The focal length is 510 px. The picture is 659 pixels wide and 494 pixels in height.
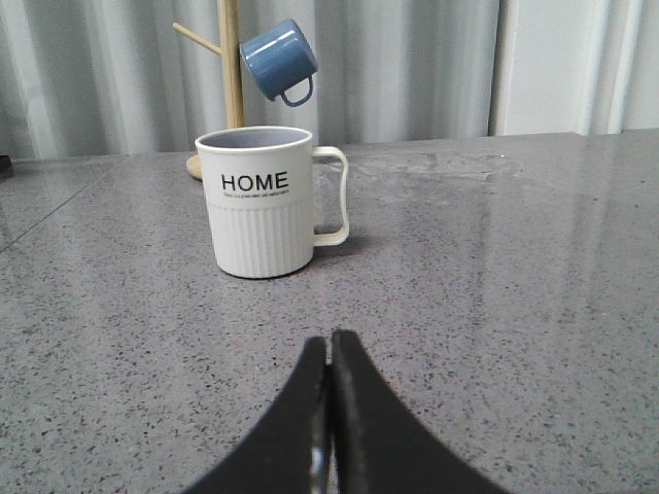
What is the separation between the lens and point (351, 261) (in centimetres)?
38.9

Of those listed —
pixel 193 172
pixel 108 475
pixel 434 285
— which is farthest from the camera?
pixel 193 172

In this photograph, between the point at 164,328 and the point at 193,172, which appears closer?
the point at 164,328

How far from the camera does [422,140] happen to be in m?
0.78

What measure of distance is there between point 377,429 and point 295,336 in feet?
0.74

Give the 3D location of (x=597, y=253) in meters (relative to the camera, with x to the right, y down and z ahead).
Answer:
(0.207, 0.014, 0.389)

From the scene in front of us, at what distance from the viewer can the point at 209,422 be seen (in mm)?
235

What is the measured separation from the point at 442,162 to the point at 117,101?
0.48 meters

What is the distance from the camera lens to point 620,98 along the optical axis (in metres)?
0.75

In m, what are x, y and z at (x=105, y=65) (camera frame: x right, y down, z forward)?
(-0.315, -0.243, 0.731)

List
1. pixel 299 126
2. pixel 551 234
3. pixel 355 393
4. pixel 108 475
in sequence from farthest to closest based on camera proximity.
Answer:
1. pixel 299 126
2. pixel 551 234
3. pixel 108 475
4. pixel 355 393

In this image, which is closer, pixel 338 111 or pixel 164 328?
pixel 164 328

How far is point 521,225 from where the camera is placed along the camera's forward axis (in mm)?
444

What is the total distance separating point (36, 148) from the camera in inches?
29.96

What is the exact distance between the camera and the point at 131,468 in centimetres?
21.3

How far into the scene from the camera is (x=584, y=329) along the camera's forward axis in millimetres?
296

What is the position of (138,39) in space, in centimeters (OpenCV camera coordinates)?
(-26.3, -27.4, 71.7)

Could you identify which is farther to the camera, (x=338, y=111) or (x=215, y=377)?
(x=338, y=111)

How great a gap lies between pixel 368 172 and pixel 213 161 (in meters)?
0.31

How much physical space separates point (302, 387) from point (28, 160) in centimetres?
78.7

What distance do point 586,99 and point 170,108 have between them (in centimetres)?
62.2

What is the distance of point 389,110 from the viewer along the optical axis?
2.601 feet

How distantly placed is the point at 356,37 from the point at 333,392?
0.74m
